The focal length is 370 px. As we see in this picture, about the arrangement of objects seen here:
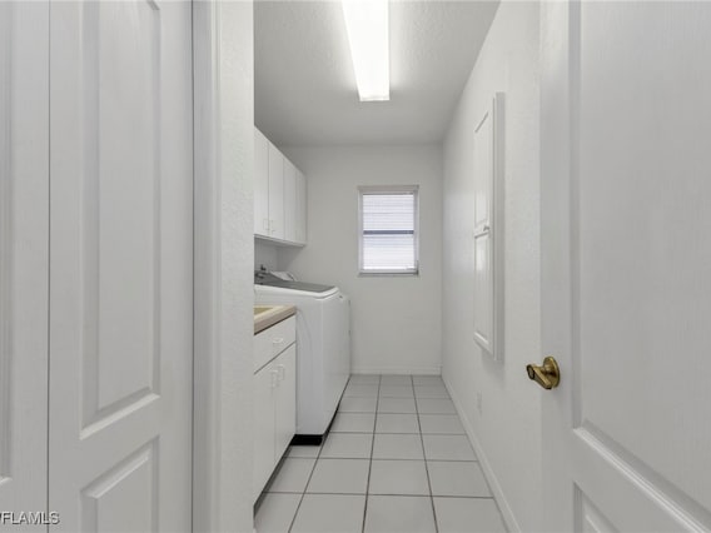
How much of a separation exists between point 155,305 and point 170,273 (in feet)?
0.32

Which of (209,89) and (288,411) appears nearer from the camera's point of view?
(209,89)

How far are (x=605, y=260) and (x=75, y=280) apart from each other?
2.98 ft

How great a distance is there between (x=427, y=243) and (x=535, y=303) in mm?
2735

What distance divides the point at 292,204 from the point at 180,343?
2633 mm

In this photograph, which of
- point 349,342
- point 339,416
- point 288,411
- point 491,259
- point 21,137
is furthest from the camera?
point 349,342

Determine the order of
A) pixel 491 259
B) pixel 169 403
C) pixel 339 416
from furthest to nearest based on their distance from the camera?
pixel 339 416 → pixel 491 259 → pixel 169 403

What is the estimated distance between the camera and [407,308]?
13.3ft

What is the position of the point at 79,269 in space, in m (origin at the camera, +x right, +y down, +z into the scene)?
(-0.49, 0.01, 0.68)

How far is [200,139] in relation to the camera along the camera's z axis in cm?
106

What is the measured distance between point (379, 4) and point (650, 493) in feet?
6.83

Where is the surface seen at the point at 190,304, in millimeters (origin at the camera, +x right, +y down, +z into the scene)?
(-451, 105, 1048)

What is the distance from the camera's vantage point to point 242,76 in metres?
1.30

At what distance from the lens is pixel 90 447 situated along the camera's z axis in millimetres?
702

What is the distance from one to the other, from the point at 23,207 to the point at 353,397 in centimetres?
306

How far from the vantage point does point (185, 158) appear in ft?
3.36

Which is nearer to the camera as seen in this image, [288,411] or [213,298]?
[213,298]

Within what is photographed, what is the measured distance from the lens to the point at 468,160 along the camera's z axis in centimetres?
250

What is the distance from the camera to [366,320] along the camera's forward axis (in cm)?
408

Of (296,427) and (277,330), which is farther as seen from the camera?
(296,427)

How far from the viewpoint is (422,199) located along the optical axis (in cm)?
401

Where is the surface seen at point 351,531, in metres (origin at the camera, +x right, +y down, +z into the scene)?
(-0.02, 1.14, 1.61)

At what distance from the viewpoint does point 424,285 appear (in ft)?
13.2
